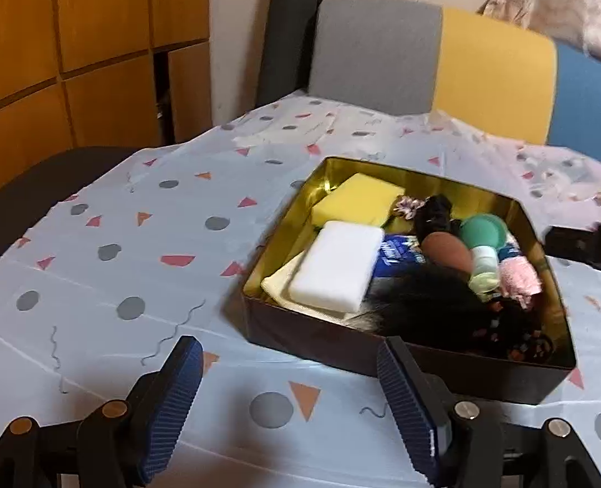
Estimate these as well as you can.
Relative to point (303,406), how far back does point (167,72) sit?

30.5 in

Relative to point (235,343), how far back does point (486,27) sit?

19.1 in

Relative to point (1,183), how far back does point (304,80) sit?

21.6 in

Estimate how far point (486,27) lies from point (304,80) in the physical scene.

24.9 in

